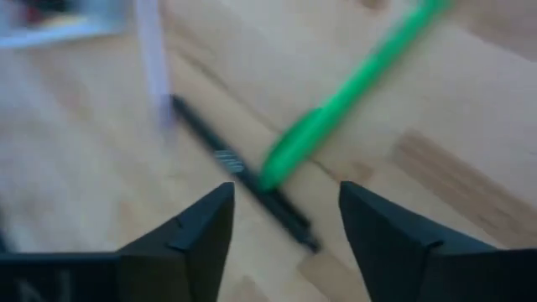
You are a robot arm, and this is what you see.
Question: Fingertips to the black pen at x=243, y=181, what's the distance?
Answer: 6.4 centimeters

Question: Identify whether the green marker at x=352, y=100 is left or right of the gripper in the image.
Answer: right

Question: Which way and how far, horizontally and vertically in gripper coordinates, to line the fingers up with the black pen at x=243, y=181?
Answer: left: 2.5 centimeters, then down: 2.1 centimeters

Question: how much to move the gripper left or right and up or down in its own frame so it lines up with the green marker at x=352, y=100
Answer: right: 3.2 centimeters, then up: 3.1 centimeters

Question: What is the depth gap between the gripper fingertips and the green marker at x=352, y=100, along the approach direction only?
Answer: 4.0 centimeters

